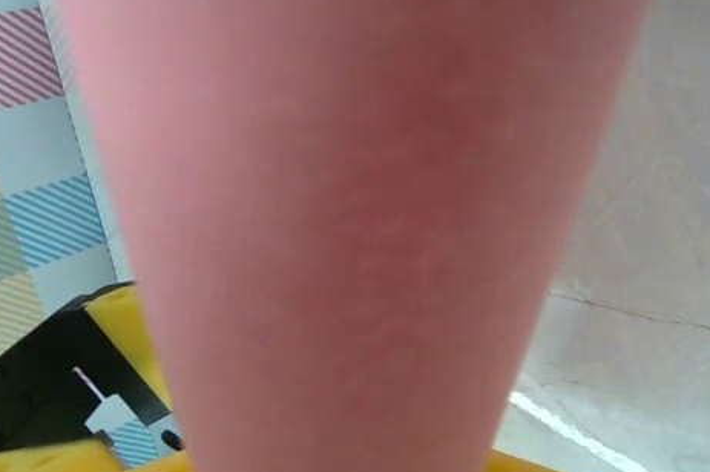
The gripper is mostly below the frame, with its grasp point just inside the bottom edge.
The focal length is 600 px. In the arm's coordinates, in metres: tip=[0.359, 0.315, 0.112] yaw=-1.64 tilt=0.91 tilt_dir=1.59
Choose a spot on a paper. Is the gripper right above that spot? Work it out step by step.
Paper: at (348, 177)
Where the gripper would land: (663, 248)
Error right in the picture ~ 0.020 m (measured parallel to the ground, though from here the point appears left of the landing spot)
Error up in the picture ~ 0.061 m
Picture right, in the arm's axes = (cos(yaw), sin(yaw)) = (cos(-1.64), sin(-1.64)) = (-0.069, -0.998)
Picture up, in the arm's axes = (-sin(yaw), cos(yaw)) = (0.998, -0.069)
Move = error right * picture right + error up * picture up = 0.020 * (-0.069, -0.998) + 0.061 * (0.998, -0.069) = (0.059, -0.024) m
Target = tip + move = (0.359, 0.315) + (0.059, -0.024) = (0.418, 0.291) m
Distance to move = sqrt(0.059**2 + (-0.024)**2) = 0.064 m
Lined up (within 0.02 m)? 0.064 >= 0.02, so no
